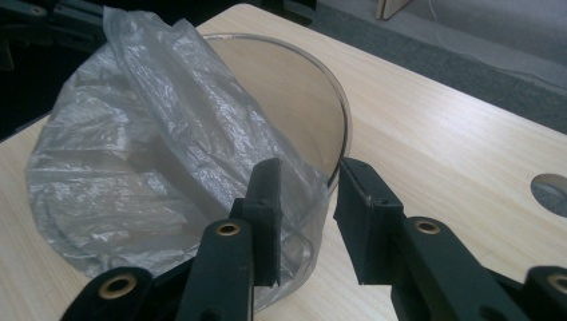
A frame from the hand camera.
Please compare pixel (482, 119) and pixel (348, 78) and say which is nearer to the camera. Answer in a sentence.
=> It looks like pixel (482, 119) is nearer.
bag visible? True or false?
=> True.
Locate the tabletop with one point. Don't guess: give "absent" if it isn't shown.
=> (551, 193)
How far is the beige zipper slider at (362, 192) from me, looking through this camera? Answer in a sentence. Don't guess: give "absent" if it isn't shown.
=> absent
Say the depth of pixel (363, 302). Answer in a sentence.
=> That's 244 millimeters.
